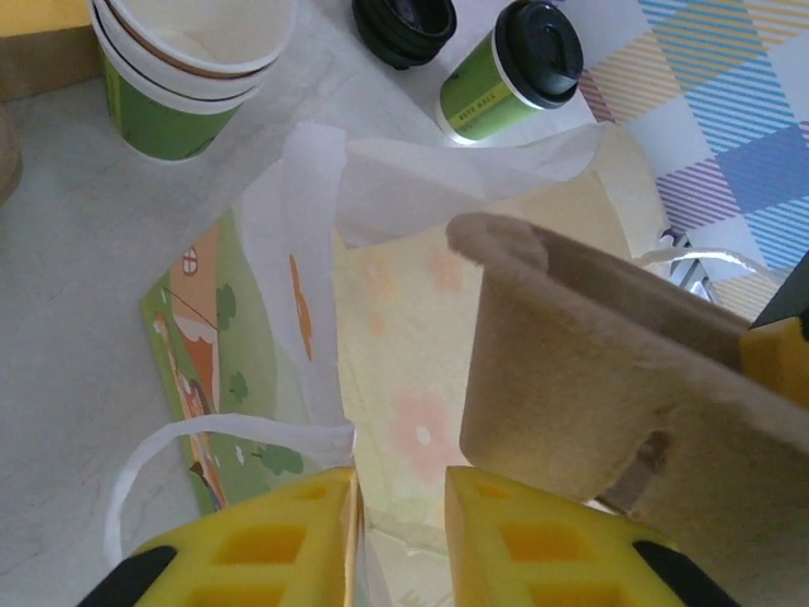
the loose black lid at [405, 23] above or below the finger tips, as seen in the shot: above
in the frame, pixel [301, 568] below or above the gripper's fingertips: below
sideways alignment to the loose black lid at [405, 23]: 0.3 inches right
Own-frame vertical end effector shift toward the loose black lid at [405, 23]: up
